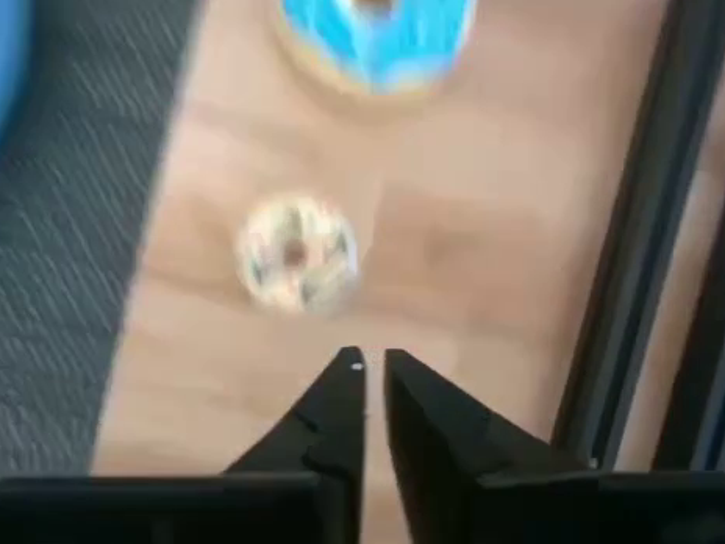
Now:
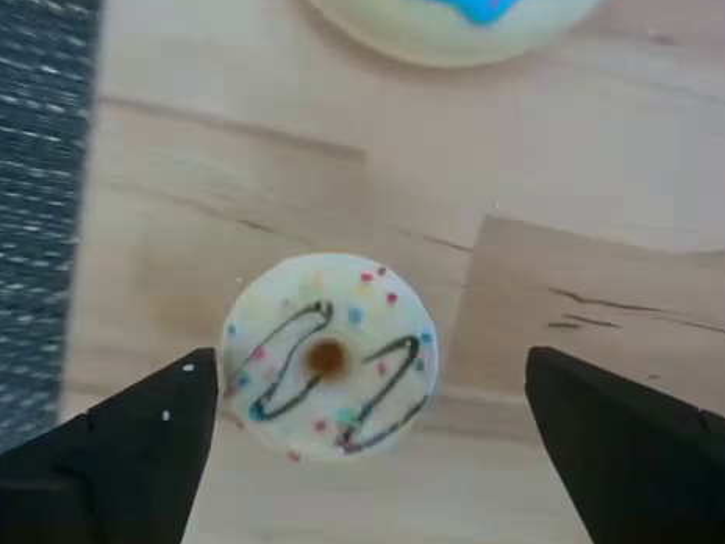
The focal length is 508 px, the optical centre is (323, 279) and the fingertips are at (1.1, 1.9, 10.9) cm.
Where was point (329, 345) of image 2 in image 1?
[296, 243]
